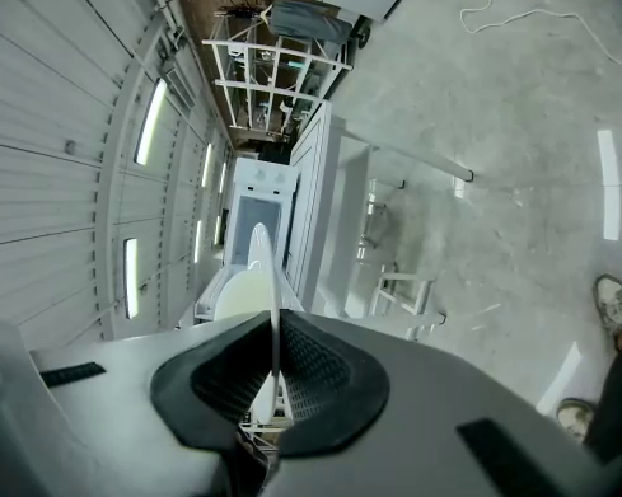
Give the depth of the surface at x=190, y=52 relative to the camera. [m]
1.94 m
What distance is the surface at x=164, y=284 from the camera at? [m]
3.77 m
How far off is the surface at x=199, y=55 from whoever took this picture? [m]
2.11 m
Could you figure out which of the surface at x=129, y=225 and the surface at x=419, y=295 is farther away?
the surface at x=129, y=225
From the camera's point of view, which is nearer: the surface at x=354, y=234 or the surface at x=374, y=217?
the surface at x=354, y=234
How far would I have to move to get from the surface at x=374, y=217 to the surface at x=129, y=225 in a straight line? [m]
3.52 m
